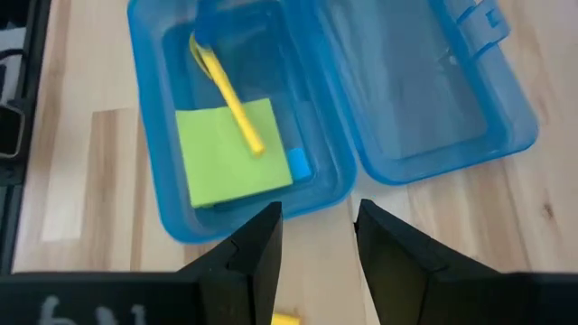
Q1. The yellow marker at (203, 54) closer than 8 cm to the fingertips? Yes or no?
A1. no

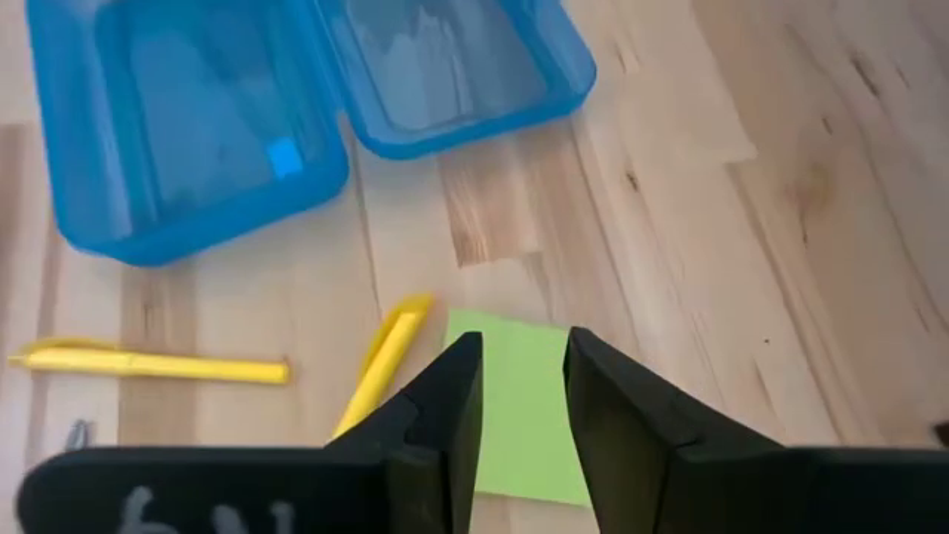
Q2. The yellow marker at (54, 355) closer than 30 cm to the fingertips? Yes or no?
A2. yes

